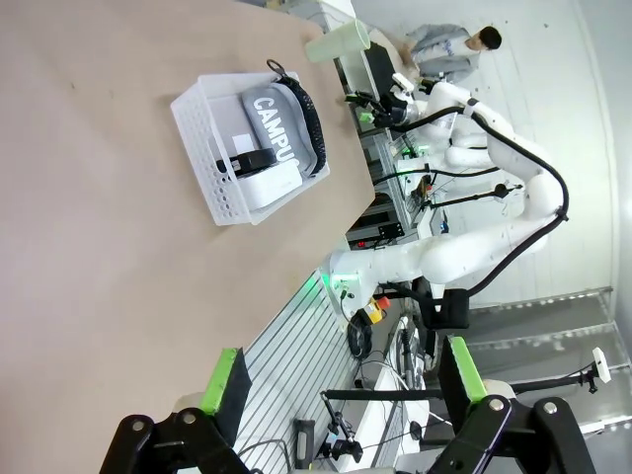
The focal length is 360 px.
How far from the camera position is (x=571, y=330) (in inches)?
103.77

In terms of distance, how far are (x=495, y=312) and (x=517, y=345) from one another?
0.55m

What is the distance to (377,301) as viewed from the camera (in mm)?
1182

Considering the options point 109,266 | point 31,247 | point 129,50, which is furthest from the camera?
point 129,50

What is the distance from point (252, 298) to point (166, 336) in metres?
0.18

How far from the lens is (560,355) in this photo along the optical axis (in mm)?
2457

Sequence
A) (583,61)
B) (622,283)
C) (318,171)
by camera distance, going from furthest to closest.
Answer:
(622,283) > (583,61) > (318,171)

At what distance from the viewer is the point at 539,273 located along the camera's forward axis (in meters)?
3.07

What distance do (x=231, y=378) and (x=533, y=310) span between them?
3722 millimetres

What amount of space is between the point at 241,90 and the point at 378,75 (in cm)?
142.6

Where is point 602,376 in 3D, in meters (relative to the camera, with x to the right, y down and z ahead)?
(0.513, 0.241, 0.461)

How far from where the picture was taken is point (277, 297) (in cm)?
62.0

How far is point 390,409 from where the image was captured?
43.35 inches

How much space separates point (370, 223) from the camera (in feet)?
7.21

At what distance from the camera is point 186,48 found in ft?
1.62

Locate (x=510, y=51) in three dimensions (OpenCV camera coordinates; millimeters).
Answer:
(1657, -1629, 2451)

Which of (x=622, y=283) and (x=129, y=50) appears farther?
(x=622, y=283)

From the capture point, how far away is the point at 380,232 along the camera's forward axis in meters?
2.16

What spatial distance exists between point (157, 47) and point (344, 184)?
1.977ft

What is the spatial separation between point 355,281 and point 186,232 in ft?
2.18

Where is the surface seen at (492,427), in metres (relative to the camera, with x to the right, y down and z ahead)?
(0.046, 0.048, 0.077)

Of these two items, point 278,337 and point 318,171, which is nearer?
point 318,171

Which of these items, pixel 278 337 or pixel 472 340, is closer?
pixel 278 337
